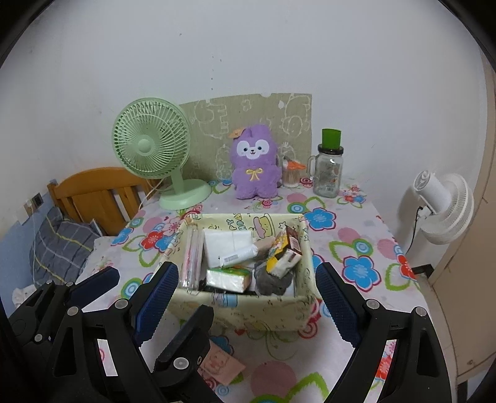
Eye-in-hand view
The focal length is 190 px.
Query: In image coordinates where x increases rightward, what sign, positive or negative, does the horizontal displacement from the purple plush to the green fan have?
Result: negative
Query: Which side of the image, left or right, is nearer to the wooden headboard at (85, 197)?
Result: left
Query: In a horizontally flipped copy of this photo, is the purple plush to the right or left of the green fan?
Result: left
